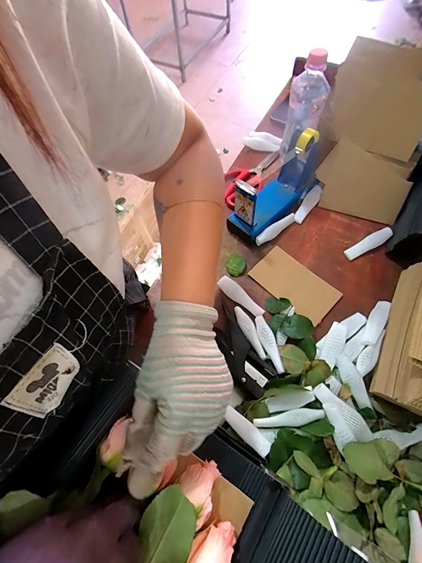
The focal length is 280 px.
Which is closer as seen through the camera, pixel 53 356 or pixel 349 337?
pixel 53 356

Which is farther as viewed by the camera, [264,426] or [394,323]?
[394,323]

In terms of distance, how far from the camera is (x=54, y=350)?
0.18 m

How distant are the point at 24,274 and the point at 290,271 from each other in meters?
0.41

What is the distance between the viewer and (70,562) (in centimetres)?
17.1

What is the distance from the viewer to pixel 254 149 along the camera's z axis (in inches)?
24.47

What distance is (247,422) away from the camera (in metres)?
0.36

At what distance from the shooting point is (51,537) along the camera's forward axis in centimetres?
18.1

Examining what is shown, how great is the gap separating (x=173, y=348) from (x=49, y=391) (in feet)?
0.29

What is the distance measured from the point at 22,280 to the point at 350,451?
0.37 metres

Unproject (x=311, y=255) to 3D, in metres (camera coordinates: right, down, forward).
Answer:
(0.178, -0.046, 0.502)

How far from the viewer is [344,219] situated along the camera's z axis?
53.2 cm

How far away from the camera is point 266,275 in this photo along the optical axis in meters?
0.48

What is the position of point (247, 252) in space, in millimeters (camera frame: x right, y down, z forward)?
(66, -52, 512)

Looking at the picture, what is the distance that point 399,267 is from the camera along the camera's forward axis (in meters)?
0.47

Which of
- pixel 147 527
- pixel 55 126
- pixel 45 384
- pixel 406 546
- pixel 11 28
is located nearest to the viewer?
pixel 11 28

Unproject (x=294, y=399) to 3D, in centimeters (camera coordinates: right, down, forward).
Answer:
(10.9, 15.3, 36.7)

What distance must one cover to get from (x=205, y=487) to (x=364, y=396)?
249 mm

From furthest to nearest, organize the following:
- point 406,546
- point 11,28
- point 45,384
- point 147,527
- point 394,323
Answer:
point 394,323 → point 406,546 → point 147,527 → point 45,384 → point 11,28

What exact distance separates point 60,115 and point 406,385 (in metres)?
0.38

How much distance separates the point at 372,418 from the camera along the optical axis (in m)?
0.37

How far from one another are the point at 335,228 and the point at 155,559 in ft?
1.69

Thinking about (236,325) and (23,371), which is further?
(236,325)
